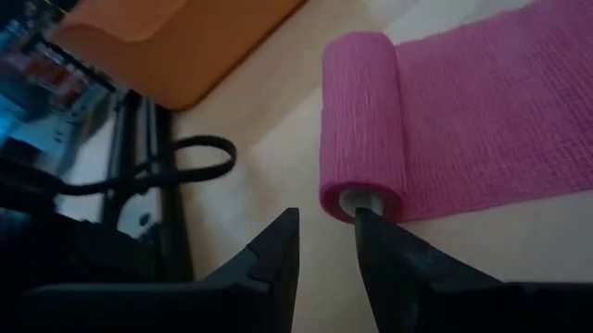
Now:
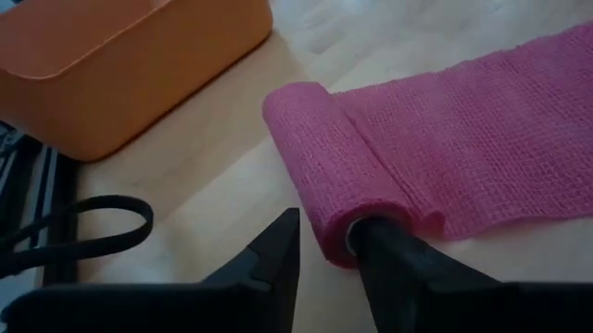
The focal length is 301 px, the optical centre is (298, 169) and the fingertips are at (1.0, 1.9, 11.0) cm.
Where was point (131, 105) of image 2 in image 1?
[209, 57]
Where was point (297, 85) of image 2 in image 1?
[357, 35]
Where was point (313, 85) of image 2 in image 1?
[373, 36]
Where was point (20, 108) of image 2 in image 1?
[124, 67]
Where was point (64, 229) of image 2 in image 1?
[167, 163]
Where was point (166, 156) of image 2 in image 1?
[242, 101]
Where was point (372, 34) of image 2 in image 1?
out of view
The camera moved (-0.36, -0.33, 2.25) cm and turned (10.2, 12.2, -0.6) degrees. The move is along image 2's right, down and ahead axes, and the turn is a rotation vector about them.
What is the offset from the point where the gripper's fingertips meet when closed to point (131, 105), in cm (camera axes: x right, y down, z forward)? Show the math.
Match in image 1: (209, 57)
Lens distortion: small
Without the rotation = (209, 57) rotated by (-10.2, -12.2, 0.6) degrees = (141, 107)
Parallax in x = 141 - 131 = 10 px
Pixels from centre = 141 - 298 = -157 px
Depth = (focal length * move right - pixels from centre * move ahead) / parallax = (301 * (-0.36) - (-157) * 2.25) / 10 = (-108.36 - (-353.25)) / 10 = 244.89 / 10 = 24.5 cm
Right of the camera ~ -13.8 cm
Down from the camera ~ -5.2 cm
Offset = (right, down, depth) - fingertips = (-13.8, -5.2, 24.5) - (1.0, 1.9, 11.0) = (-14.8, -7.1, 13.5) cm
Between the fingers? no
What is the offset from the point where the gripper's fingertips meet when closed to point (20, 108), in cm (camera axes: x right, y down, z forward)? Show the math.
Match in image 1: (124, 67)
Lens distortion: small, but the point shifts too little to triangulate reliably
Estimated depth ~ 21.4 cm
Right of the camera ~ -20.0 cm
Down from the camera ~ -4.4 cm
Offset = (right, down, depth) - fingertips = (-20.0, -4.4, 21.4) - (1.0, 1.9, 11.0) = (-21.0, -6.3, 10.4) cm
Between the fingers? no
